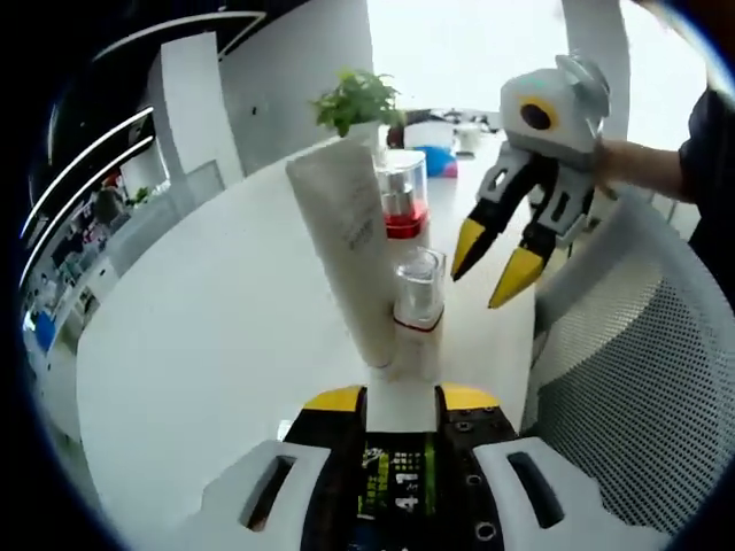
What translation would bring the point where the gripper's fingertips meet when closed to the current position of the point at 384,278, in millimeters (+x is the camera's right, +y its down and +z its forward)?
(-2, -53, 13)

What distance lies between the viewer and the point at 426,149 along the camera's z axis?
536mm

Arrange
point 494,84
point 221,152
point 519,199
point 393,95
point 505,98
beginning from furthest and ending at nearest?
point 221,152
point 494,84
point 393,95
point 519,199
point 505,98

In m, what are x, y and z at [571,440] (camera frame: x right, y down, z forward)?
(0.149, 0.131, 0.128)

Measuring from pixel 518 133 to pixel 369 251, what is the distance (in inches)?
5.72

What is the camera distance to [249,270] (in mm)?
355

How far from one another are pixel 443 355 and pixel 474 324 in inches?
1.94

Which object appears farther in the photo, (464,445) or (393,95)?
(393,95)

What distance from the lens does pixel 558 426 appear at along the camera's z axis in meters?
0.15

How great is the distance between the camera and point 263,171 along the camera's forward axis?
3.112 ft

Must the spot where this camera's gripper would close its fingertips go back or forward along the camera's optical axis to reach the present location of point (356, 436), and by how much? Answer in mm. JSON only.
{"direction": "back", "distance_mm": 51}

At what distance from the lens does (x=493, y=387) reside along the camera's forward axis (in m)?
0.19

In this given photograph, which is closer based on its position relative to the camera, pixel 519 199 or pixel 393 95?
pixel 519 199

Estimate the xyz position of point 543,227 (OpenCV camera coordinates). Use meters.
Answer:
(0.104, -0.038, 0.141)

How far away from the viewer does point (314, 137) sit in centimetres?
214.7

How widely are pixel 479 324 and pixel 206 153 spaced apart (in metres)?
2.80

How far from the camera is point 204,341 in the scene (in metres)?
0.25

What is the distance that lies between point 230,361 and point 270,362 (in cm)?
6.0

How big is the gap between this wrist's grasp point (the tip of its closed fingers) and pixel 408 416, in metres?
0.08

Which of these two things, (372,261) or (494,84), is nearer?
(372,261)

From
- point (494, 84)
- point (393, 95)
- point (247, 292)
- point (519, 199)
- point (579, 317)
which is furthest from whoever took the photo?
point (494, 84)

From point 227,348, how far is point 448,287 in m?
0.28

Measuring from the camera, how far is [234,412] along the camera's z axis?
182 mm

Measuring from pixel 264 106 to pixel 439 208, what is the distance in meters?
2.81

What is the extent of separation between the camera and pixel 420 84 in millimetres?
1590

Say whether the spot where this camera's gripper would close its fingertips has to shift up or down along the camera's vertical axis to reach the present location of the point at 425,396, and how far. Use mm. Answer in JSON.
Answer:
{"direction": "down", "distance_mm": 47}

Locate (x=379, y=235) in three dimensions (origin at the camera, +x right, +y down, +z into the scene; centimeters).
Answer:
(-0.7, -2.5, 13.0)
